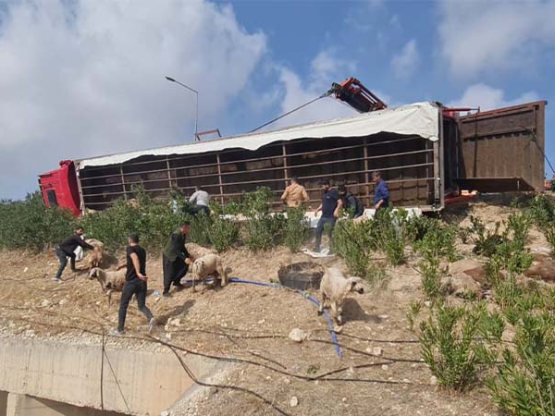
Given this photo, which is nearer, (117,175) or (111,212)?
(111,212)

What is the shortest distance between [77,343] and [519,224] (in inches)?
270

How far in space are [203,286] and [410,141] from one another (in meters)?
5.36

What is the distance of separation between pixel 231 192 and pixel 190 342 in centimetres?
642

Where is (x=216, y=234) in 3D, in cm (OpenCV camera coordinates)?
(-127, 55, 789)

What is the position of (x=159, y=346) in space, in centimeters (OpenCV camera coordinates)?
(-154, 180, 491)

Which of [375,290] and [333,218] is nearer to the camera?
[375,290]

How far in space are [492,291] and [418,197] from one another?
365cm

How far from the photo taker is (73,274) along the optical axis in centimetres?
858

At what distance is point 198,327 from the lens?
536 cm

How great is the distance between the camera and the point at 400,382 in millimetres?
3362

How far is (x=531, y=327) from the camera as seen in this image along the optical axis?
257cm

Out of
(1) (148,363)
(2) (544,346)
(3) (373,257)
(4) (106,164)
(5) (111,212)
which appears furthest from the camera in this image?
(4) (106,164)

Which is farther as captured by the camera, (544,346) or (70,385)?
(70,385)

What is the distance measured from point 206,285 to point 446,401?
4.47 m

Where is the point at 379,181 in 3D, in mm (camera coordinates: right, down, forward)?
(1973, -510, 7244)

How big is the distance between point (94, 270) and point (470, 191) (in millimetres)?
8437

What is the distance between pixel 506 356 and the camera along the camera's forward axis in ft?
8.41

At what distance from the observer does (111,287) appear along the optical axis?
6766mm

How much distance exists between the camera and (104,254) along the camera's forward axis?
879 cm

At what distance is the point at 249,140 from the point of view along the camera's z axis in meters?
9.82

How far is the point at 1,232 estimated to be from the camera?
11246mm

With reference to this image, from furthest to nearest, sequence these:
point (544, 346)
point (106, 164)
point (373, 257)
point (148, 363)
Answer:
point (106, 164) > point (373, 257) > point (148, 363) > point (544, 346)
